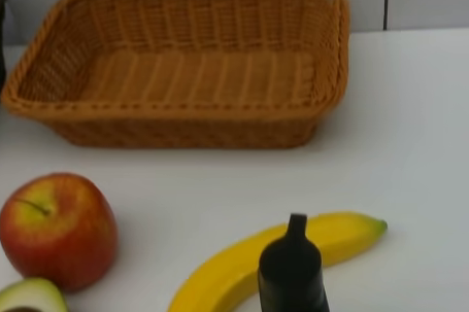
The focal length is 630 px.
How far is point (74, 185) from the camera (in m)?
0.454
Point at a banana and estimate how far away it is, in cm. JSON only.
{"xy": [225, 281], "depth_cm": 43.7}
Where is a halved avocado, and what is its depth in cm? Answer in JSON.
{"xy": [30, 298], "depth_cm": 42.7}
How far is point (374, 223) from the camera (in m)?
0.480
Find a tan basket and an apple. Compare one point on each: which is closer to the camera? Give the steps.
Tan basket: at (139, 68), depth ≈ 66.3 cm
Apple: at (57, 233), depth ≈ 43.4 cm
Depths: 43.4 < 66.3
Closer to the camera: apple
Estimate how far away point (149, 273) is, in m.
0.484
